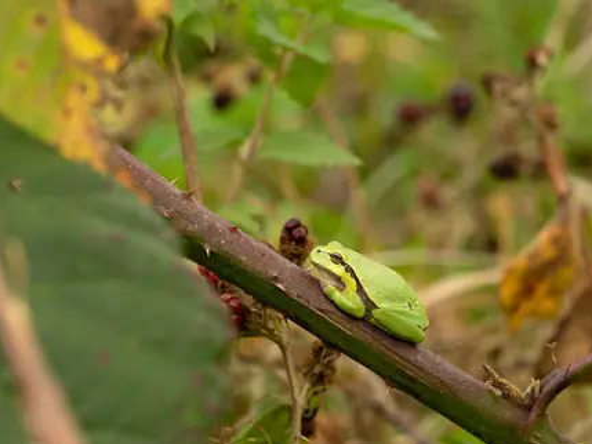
the reddish brown branch at (585,254) camera depth (millimetres) ... 602
the green tree frog vs the yellow leaf at (541,273) nearer camera ... green tree frog
the reddish brown branch at (585,254) ↔ the green tree frog at (369,291) distance (millimetres) ... 219
measured distance the yellow leaf at (541,273) to the bramble branch at (351,331) (millimetres) ... 272
pixel (18,40) vs the bramble branch at (351,331) closest ... pixel (18,40)
pixel (191,411) distance from lens (millimetres) ... 269
distance from camera to pixel (73,210) (millimetres) ... 286
